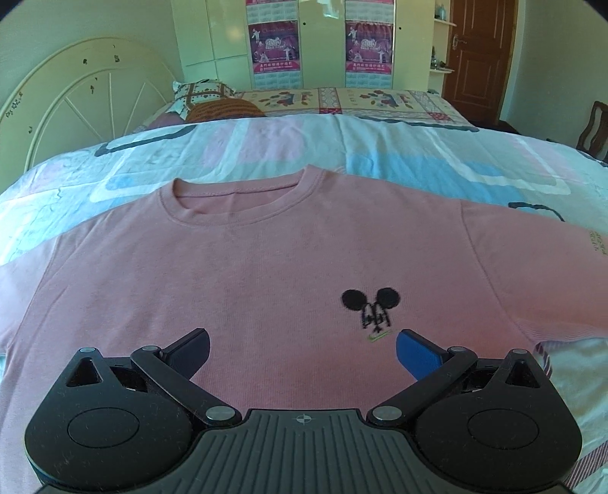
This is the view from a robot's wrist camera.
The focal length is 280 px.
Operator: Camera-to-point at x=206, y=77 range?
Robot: approximately 1.90 m
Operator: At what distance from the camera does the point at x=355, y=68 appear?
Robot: approximately 1.88 m
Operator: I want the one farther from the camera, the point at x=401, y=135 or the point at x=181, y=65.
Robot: the point at x=181, y=65
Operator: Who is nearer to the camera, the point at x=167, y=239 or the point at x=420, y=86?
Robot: the point at x=167, y=239
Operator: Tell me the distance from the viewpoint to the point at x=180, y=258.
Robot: approximately 0.25 m
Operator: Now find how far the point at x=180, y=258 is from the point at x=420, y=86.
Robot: approximately 2.54 m
